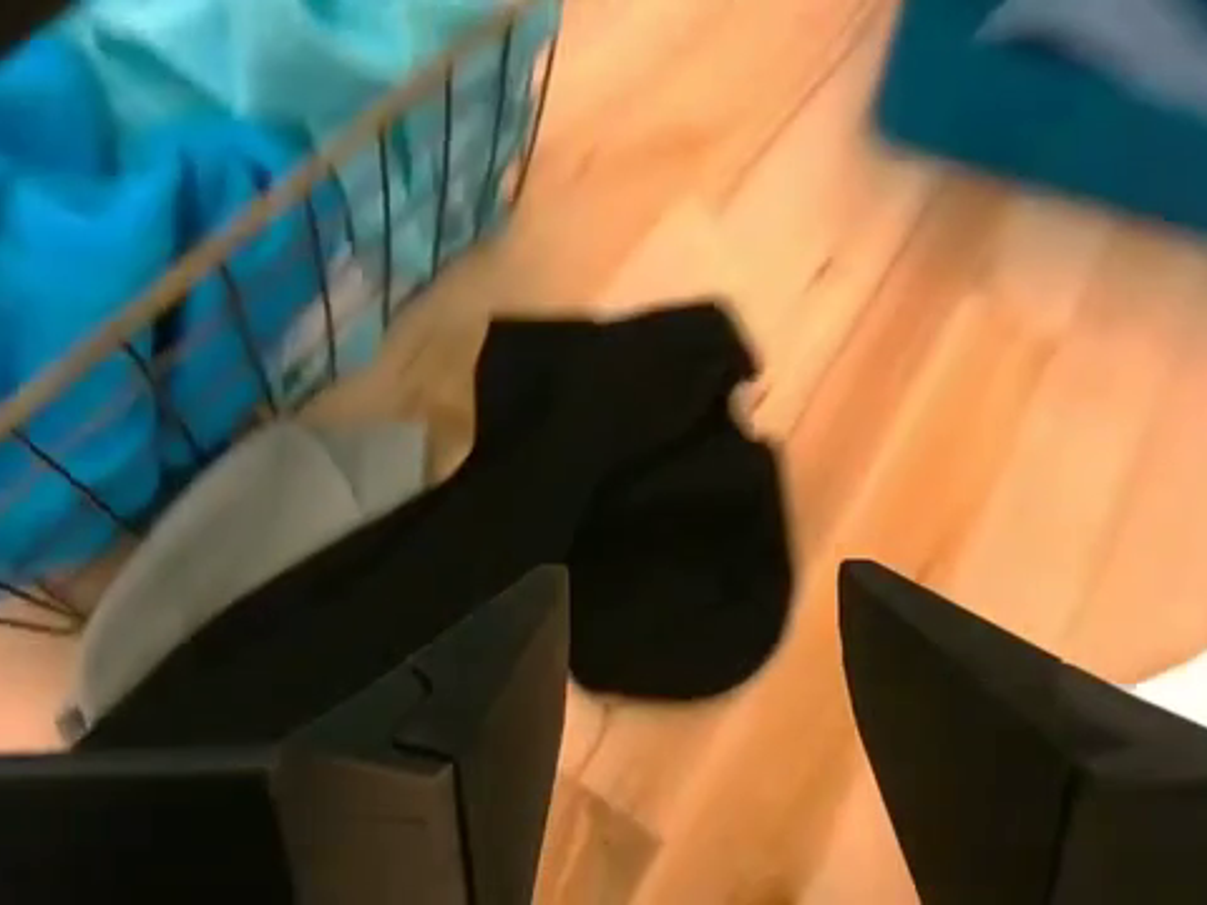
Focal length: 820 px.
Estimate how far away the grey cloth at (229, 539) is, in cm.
25.5
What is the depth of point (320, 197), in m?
0.211
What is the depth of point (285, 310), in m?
0.235
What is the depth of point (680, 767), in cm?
25.9
